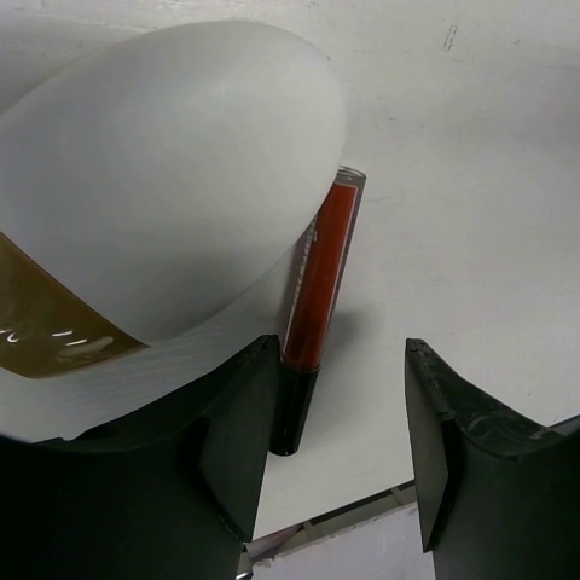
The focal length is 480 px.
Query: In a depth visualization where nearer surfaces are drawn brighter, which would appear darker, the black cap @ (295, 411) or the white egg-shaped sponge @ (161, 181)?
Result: The black cap
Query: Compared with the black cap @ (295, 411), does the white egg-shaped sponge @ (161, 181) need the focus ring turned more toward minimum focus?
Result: Yes
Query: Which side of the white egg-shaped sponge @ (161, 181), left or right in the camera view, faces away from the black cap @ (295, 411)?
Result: Left
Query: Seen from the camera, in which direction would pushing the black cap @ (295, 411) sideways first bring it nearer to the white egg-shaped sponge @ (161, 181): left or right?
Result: Left
